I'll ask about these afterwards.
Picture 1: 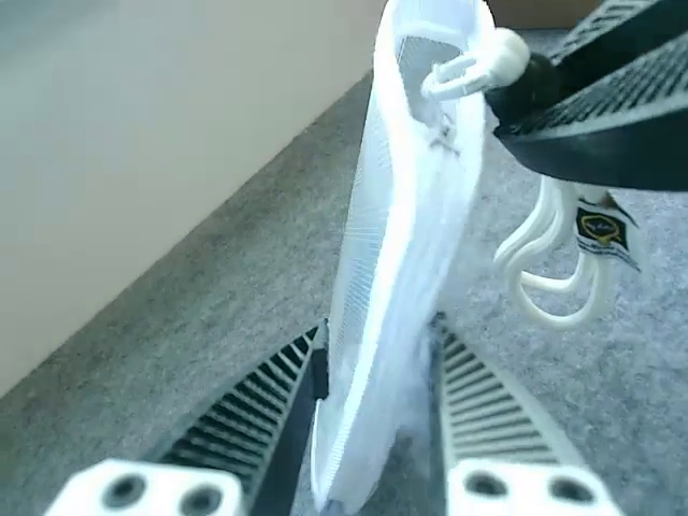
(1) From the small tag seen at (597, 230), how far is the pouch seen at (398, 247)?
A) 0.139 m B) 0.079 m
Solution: B
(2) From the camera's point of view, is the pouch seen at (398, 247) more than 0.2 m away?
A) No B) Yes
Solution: A
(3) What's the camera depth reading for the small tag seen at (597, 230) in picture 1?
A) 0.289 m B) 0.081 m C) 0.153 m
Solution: C
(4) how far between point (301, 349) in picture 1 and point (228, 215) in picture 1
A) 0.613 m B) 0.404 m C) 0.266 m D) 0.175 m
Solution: B
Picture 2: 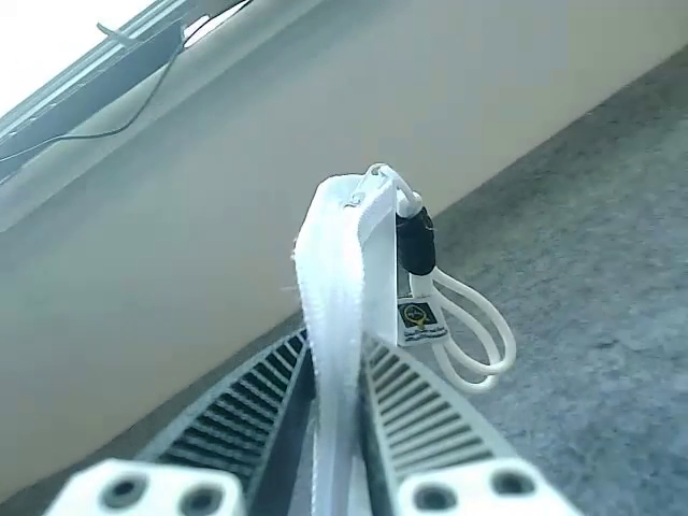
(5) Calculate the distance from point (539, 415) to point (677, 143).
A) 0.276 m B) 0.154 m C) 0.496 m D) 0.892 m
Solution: A
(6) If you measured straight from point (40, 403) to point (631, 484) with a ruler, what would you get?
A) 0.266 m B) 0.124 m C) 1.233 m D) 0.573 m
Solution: D
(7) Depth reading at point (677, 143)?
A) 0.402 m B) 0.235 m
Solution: A
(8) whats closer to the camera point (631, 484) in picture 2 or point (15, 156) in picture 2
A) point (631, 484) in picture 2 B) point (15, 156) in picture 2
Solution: A
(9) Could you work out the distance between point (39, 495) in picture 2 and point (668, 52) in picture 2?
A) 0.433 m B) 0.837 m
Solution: B
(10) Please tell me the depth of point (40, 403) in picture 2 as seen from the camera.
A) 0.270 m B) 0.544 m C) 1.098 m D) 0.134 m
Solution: B
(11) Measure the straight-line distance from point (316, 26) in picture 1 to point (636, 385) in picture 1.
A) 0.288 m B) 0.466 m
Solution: B
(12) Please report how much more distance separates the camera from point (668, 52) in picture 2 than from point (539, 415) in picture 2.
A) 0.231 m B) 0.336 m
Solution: A
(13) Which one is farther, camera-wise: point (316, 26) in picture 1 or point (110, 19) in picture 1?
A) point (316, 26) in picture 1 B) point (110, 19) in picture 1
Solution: A
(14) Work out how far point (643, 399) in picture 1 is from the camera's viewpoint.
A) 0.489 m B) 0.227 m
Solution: B
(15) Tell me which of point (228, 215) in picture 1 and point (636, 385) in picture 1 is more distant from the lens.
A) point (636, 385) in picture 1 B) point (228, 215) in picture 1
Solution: B
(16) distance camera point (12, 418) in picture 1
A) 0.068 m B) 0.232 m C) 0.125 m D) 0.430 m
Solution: D
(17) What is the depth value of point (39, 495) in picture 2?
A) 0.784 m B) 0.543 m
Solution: B
